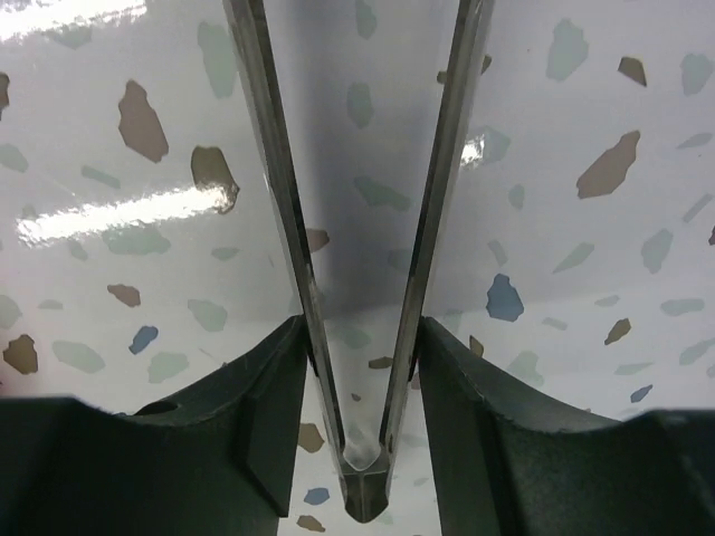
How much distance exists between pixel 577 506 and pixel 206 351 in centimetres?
14.1

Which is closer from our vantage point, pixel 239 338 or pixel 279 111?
pixel 279 111

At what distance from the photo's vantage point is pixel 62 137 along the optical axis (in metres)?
0.119

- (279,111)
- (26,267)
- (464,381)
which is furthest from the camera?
(26,267)

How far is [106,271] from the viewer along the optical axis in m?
0.142

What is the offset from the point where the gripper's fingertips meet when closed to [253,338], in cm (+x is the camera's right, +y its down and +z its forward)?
(-4.0, 0.5, 1.1)

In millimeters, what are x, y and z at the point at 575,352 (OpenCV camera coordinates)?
(82, 30, 170)

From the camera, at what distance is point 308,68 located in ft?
0.367

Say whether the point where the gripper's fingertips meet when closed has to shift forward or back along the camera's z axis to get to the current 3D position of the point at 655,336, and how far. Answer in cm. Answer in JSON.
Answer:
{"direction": "forward", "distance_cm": 1.9}

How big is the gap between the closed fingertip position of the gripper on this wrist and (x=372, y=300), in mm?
10

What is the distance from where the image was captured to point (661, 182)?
133 millimetres

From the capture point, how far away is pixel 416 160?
0.126 meters

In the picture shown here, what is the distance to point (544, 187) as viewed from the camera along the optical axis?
0.435ft

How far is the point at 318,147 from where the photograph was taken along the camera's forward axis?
4.85 inches

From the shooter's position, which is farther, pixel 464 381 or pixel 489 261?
pixel 489 261

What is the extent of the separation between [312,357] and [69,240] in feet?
0.282

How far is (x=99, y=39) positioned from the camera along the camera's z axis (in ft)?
0.350

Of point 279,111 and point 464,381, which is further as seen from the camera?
point 279,111

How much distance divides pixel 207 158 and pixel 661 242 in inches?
5.78

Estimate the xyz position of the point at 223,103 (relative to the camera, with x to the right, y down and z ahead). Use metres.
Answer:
(-0.038, -0.045, 0.116)

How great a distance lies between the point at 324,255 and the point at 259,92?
5.4 cm

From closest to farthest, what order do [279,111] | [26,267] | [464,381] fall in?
[464,381], [279,111], [26,267]

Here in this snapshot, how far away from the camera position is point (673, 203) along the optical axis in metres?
0.137

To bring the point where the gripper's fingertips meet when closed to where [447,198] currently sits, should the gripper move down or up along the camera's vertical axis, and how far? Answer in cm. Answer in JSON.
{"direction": "up", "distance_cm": 4.0}

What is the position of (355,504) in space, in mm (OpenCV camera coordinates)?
(-4, 92, 175)

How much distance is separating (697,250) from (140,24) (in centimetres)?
18.0

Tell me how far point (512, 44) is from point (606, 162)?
0.046 metres
